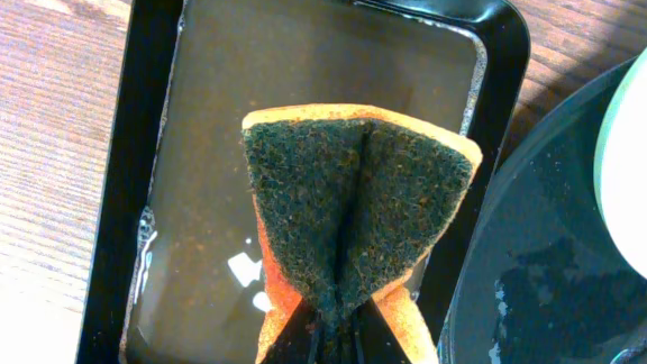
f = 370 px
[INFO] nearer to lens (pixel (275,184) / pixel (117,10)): Pixel (275,184).
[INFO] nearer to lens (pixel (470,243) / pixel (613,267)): Pixel (470,243).
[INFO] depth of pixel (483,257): 22cm.
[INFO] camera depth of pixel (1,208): 23cm.
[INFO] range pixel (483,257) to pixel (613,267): 9cm.
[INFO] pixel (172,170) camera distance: 22cm.
